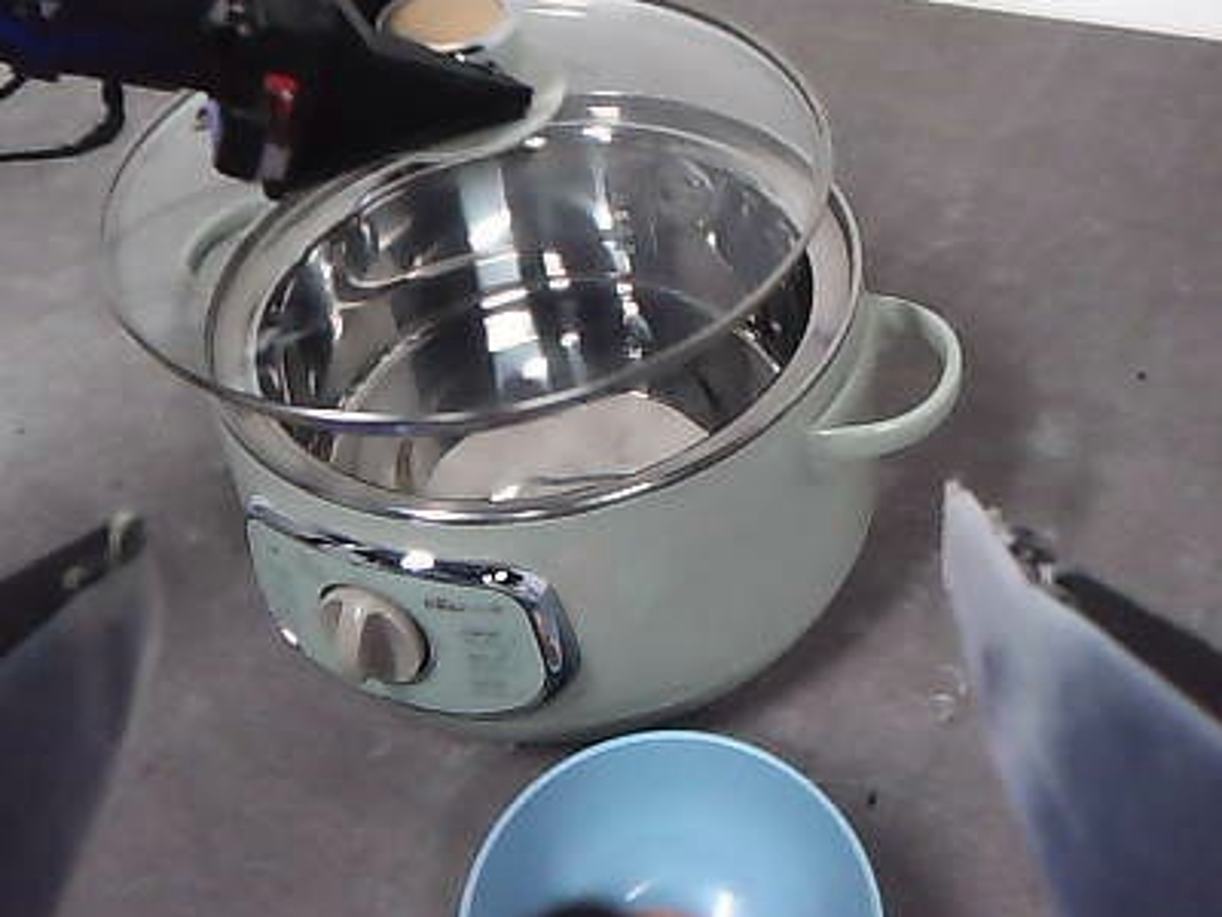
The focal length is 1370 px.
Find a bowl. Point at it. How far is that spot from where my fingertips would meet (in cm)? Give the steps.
Where the fingertips would meet: pixel (561, 552), depth: about 13.4 cm
Bowl: pixel (704, 826), depth: about 43.7 cm
Forward = object depth - fingertip depth = 43.7 - 13.4 = 30.3 cm
Right of the fingertips: about 4.5 cm
Down from the fingertips: about 14.5 cm
Total distance = sqrt(forward^2 + right^2 + down^2) = sqrt(30.3^2 + 4.5^2 + 14.5^2) = 33.9 cm
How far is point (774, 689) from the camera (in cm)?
50.1
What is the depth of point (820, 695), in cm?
49.6
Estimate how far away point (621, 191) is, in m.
0.537
